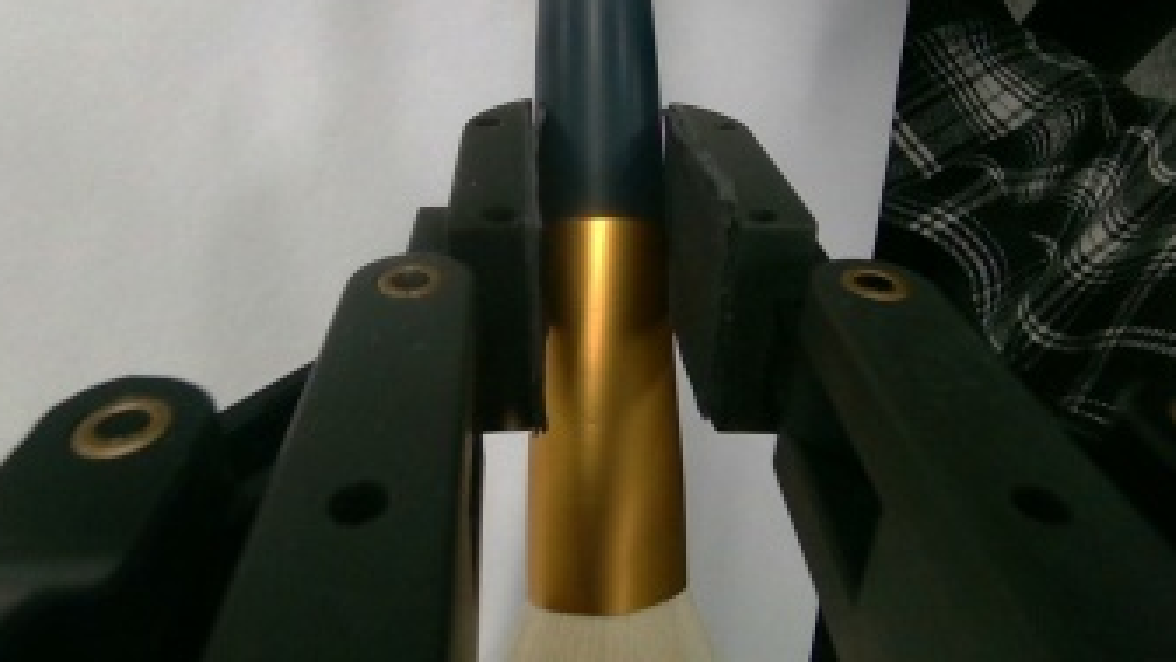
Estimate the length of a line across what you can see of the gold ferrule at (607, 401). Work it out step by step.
Actual span ≈ 4.5 cm
Opposite edges: (607, 218), (607, 614)
Span in the image = 614 − 218 = 396 px
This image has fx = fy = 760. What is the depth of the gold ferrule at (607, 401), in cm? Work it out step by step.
Distance = focal length × actual span ÷ span in the image = 760 × 4.5 ÷ 396 = 8.6 cm
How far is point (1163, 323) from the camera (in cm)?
19.6
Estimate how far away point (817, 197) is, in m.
0.20
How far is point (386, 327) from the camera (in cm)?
6.7
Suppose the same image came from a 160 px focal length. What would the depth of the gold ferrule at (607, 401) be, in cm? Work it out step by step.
Distance = focal length × actual span ÷ span in the image = 160 × 4.5 ÷ 396 = 1.8 cm
